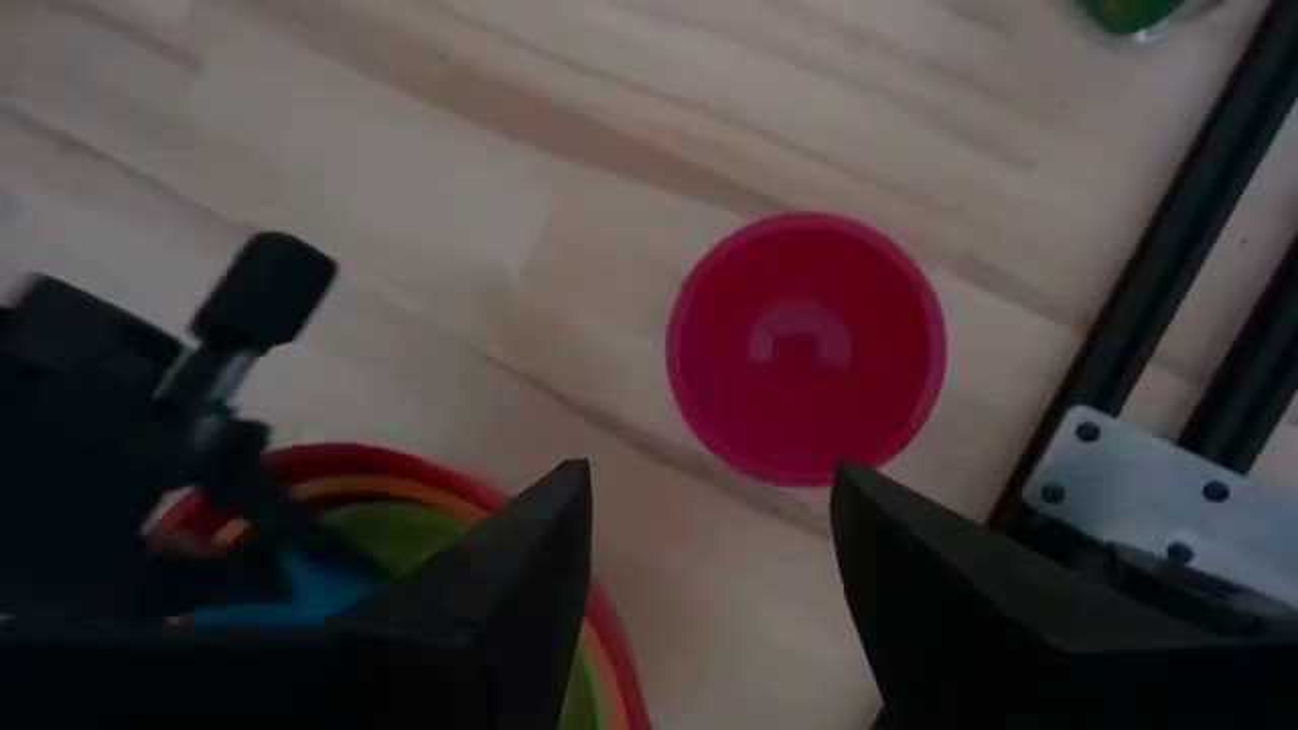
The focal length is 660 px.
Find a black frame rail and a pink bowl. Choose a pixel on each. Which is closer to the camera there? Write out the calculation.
Black frame rail: pixel (1167, 266), depth ≈ 27.9 cm
Pink bowl: pixel (806, 345), depth ≈ 31.0 cm
Depths: 27.9 < 31.0
Closer to the camera: black frame rail
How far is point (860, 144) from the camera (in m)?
0.320
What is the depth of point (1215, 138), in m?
0.277
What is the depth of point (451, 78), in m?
0.367
